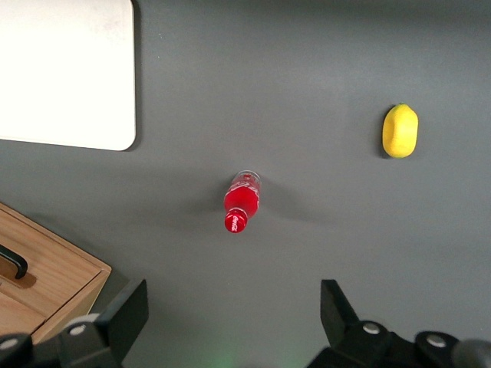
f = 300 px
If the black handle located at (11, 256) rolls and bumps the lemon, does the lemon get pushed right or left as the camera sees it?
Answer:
right
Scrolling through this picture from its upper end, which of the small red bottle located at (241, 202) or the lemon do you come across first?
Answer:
the lemon
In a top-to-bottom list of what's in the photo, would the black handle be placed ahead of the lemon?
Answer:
no
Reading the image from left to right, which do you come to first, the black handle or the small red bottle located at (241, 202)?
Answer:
the black handle
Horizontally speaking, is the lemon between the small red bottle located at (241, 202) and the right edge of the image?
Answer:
yes
